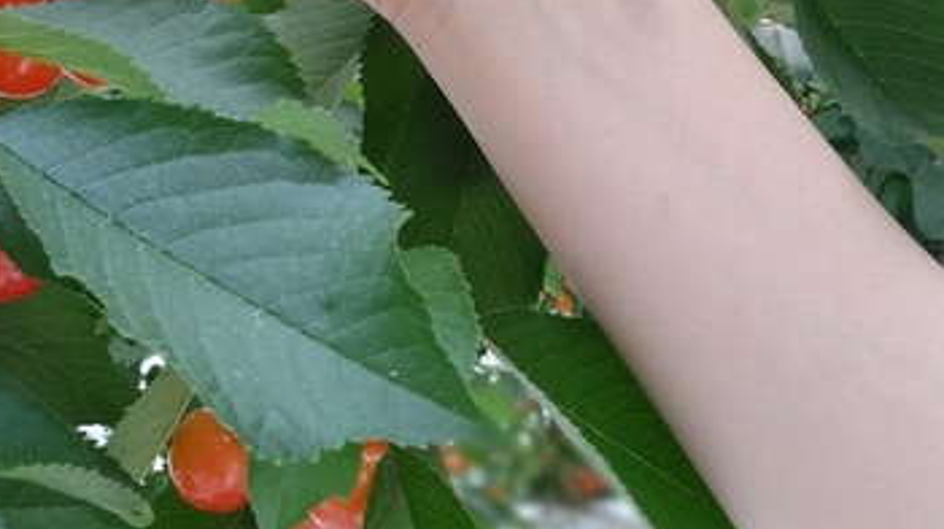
**Is the green leaf at (x=238, y=268) less than 21 cm out from the lens? (yes/no)**
No

**Is point (x=656, y=33) less than 40 cm out from the lens? (yes/no)**
No

**Is point (x=440, y=182) less than 90 cm out from the lens? (yes/no)**
Yes

**Is point (x=535, y=336) less than 30 cm out from the lens? (yes/no)**
No

**Is point (x=149, y=9) less than 20 cm out from the lens? (yes/no)**
No

